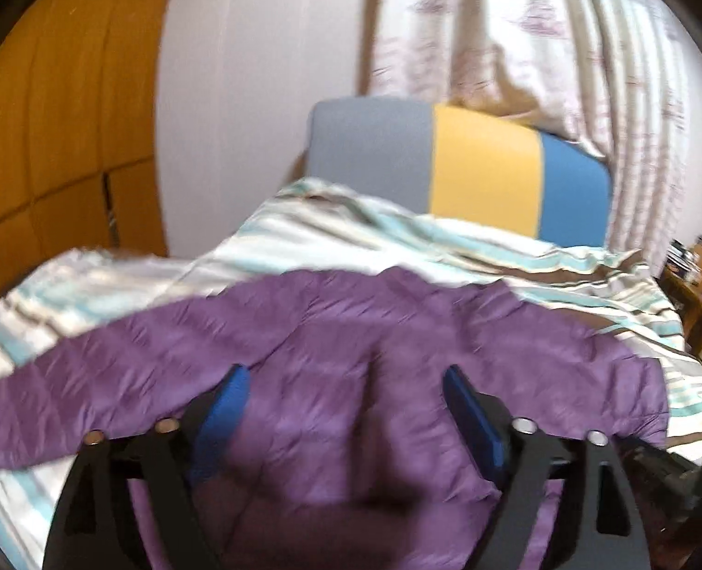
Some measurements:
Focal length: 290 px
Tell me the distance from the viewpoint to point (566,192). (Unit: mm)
741 millimetres.
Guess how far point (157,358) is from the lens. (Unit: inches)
7.5 inches.
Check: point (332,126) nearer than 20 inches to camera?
No.
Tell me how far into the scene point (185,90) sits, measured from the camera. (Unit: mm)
989 millimetres.
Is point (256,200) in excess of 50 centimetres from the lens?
Yes.
